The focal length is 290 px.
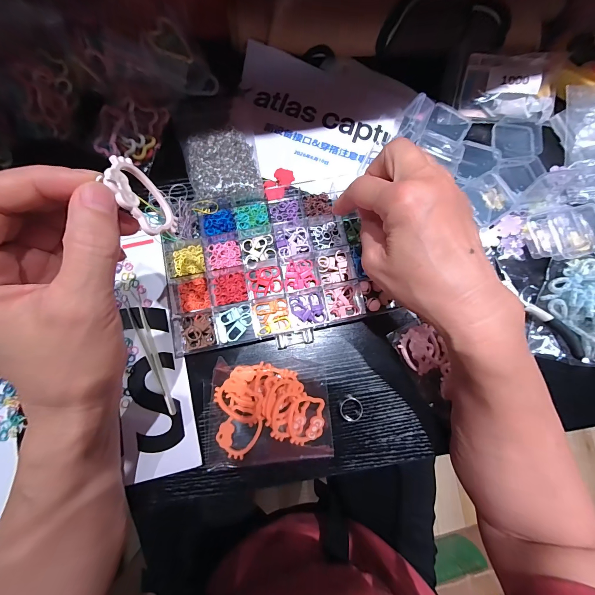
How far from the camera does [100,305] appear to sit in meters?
0.137

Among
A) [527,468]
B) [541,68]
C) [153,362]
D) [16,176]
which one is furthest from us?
[541,68]

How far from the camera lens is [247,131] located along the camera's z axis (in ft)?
1.027

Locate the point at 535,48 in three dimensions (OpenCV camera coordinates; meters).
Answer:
(0.251, -0.262, 0.308)

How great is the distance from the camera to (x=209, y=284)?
278 millimetres

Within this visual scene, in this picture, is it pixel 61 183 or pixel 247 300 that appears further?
pixel 247 300

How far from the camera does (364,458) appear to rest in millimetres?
264

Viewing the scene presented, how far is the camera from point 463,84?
32.0 cm

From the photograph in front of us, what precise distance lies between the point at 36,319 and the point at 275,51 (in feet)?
1.138

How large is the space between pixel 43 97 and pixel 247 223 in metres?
0.232

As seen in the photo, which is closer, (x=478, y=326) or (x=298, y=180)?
(x=478, y=326)

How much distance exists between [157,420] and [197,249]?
0.526ft

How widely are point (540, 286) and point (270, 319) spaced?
0.885ft

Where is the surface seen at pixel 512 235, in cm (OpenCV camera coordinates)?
(22.1, -6.4, 30.0)

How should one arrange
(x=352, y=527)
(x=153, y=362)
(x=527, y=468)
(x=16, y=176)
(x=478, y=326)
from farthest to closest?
(x=352, y=527) > (x=153, y=362) > (x=527, y=468) > (x=478, y=326) > (x=16, y=176)

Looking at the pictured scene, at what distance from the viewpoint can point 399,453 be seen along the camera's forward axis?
0.870ft

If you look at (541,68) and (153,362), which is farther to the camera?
(541,68)

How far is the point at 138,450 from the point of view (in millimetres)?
254

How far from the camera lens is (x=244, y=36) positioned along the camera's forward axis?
30.5 cm

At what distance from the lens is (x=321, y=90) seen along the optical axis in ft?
1.065

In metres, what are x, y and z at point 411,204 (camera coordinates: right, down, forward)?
(0.069, -0.056, 0.177)

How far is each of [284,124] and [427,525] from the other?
623mm

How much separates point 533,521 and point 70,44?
56.5 centimetres
